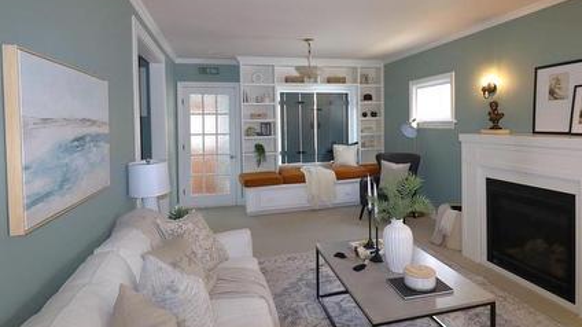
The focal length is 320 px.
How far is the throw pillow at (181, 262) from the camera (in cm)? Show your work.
Edges: (153, 247), (215, 278)
Real size ≈ 36.1 cm
Apparent size = √((215 - 153)² + (278 - 247)²) = 69 px
Depth = focal length × real size / apparent size = 320 × 36.1 / 69 = 167.4 cm
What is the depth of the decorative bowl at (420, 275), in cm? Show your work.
Edges: (403, 277), (437, 277)
Real size ≈ 18.5 cm
Apparent size = 437 - 403 = 34 px
Depth = focal length × real size / apparent size = 320 × 18.5 / 34 = 174.1 cm
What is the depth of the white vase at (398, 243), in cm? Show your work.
Edges: (397, 219), (400, 273)
Real size ≈ 34.3 cm
Apparent size = √((400 - 397)² + (273 - 219)²) = 54 px
Depth = focal length × real size / apparent size = 320 × 34.3 / 54 = 203.3 cm
